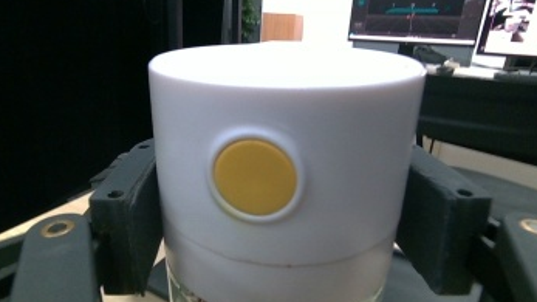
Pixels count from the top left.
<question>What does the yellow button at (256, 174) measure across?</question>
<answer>0.015 m</answer>
